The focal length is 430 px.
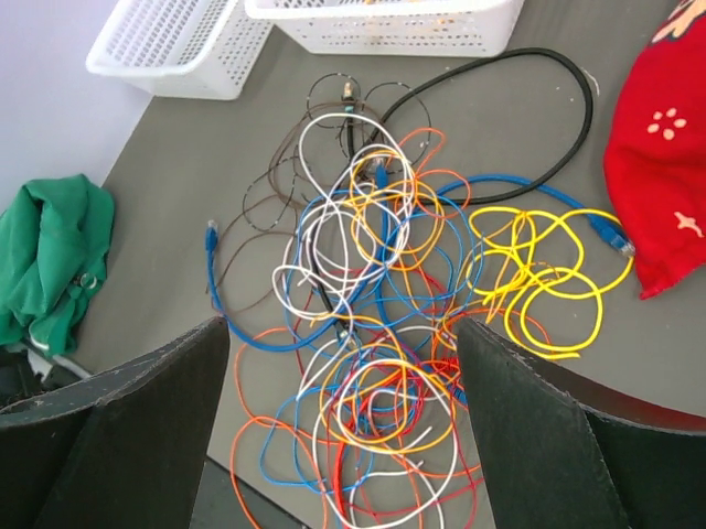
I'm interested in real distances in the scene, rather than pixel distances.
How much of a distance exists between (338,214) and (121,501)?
0.418 m

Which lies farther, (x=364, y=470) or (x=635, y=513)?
(x=364, y=470)

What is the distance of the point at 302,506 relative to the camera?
396 millimetres

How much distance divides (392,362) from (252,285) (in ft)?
0.722

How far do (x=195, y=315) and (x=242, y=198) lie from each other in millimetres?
160

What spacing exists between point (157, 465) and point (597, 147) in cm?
44.4

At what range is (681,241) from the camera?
322 mm

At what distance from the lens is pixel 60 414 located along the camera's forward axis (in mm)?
67

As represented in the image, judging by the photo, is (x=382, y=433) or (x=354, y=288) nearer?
(x=382, y=433)

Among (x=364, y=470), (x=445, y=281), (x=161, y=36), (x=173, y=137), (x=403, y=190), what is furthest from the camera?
(x=161, y=36)

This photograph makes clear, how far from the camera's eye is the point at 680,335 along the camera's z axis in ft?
1.080

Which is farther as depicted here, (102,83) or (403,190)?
(102,83)

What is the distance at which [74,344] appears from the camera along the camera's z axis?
1.941ft

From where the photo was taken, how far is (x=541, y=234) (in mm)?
393

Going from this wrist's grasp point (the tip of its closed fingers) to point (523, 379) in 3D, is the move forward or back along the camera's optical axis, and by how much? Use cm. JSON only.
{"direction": "back", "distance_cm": 5.6}

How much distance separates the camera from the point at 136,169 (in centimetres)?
68.2

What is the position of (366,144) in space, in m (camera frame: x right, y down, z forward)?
(0.016, -0.145, 0.508)

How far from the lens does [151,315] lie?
1.828 ft

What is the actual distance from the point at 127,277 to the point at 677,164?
636 millimetres

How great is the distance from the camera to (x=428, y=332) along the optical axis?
0.404m

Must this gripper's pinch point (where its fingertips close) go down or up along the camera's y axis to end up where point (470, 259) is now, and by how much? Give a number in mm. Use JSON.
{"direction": "up", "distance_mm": 28}

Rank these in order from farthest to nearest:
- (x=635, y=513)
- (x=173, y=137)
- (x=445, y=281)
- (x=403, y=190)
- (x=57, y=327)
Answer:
(x=173, y=137) > (x=57, y=327) > (x=403, y=190) > (x=445, y=281) > (x=635, y=513)

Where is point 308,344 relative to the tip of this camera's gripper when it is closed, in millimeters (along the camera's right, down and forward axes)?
(-43, 59, 301)

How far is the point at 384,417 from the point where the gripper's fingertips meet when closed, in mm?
270

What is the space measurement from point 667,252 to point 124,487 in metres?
0.373

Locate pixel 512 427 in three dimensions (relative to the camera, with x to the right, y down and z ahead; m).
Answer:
(0.037, 0.037, 0.099)

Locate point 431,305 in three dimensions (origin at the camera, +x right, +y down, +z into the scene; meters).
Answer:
(0.075, 0.036, 0.413)
